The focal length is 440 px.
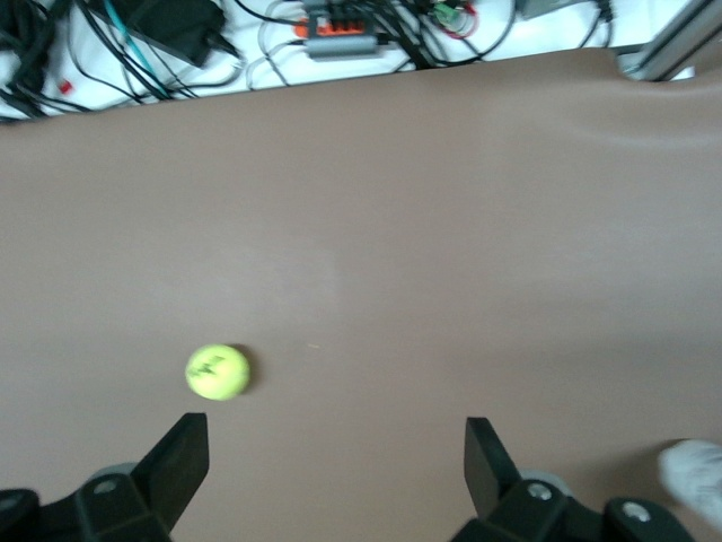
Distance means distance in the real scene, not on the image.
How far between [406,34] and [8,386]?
2.425ft

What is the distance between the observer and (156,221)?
0.607 meters

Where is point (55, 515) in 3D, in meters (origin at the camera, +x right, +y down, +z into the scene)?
(-0.073, 0.057, 0.103)

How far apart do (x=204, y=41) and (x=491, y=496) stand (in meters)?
0.640

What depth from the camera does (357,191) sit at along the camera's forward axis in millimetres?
577

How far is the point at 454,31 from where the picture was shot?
1.865 feet

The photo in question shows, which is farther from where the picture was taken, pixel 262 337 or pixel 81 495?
pixel 262 337

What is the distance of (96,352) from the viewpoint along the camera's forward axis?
0.611 metres

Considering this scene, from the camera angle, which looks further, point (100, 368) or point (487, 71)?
point (100, 368)

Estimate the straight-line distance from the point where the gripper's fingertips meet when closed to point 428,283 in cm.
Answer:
41.3

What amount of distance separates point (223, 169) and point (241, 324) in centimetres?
21.3

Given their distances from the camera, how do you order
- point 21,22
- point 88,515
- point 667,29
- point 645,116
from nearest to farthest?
1. point 88,515
2. point 667,29
3. point 645,116
4. point 21,22

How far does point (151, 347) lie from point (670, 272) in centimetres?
68.2

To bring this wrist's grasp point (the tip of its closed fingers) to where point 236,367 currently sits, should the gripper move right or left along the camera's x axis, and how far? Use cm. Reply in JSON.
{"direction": "left", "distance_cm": 14.9}

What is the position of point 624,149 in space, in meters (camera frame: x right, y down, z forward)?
(0.325, -0.158, 0.542)

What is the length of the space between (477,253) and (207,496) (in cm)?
48.5

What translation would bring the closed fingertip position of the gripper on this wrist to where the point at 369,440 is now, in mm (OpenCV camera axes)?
(17, 151, 401)

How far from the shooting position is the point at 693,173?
1.748 feet

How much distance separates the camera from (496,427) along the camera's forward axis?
1.799 feet

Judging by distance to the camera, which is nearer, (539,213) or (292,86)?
(539,213)

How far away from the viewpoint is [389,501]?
1.837 ft

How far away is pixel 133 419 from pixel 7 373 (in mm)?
204

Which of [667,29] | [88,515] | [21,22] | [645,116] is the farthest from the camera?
[21,22]

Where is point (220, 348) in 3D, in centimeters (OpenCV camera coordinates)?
(-18.0, 9.1, 54.7)

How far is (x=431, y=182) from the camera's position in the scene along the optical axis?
0.567 m

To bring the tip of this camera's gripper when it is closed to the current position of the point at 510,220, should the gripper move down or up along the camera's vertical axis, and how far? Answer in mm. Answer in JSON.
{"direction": "up", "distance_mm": 132}

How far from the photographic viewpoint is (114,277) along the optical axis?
24.06 inches
